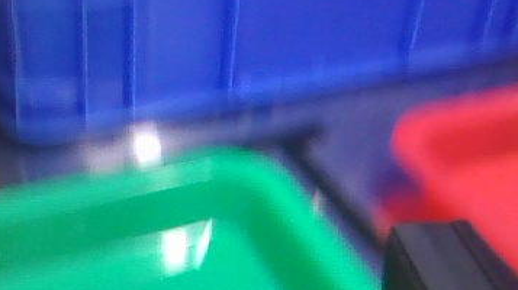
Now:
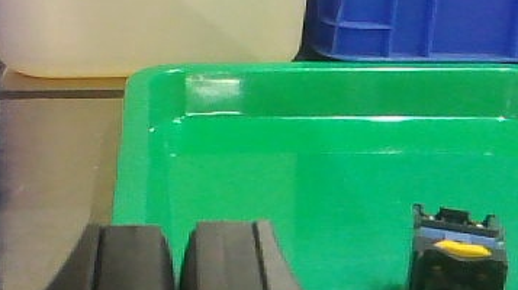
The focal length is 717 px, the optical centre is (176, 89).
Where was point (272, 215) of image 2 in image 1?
out of view
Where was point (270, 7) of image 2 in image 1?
out of view
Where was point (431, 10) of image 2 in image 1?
[130, 64]
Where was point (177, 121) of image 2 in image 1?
out of view
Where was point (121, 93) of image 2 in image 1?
out of view
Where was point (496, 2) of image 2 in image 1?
[204, 43]
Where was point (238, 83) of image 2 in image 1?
out of view
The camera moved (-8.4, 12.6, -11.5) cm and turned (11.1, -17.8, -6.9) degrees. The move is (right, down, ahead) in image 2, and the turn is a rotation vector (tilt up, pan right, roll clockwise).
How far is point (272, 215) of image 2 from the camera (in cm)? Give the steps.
In image 1: out of view, so can't triangulate
Depth ~ 32.3 cm
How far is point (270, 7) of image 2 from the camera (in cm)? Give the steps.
In image 1: out of view, so can't triangulate
Depth ~ 48.4 cm
